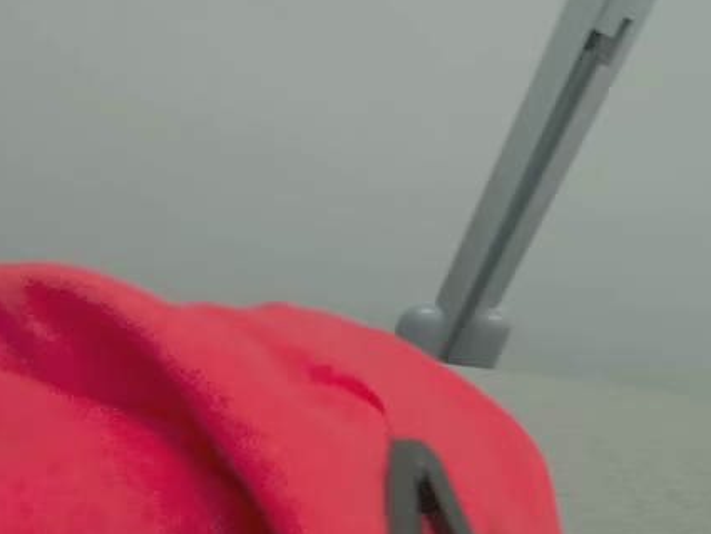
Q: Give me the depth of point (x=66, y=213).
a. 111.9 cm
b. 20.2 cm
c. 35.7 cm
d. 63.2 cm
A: d
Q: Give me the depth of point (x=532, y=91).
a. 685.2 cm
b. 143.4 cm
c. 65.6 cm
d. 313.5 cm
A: c
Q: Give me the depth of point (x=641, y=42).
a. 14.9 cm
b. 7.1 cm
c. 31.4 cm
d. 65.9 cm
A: d
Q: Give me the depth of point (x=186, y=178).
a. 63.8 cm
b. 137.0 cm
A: a
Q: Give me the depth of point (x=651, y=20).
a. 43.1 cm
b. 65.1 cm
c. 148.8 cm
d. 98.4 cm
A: b
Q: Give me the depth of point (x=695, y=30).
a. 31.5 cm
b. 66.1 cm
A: b
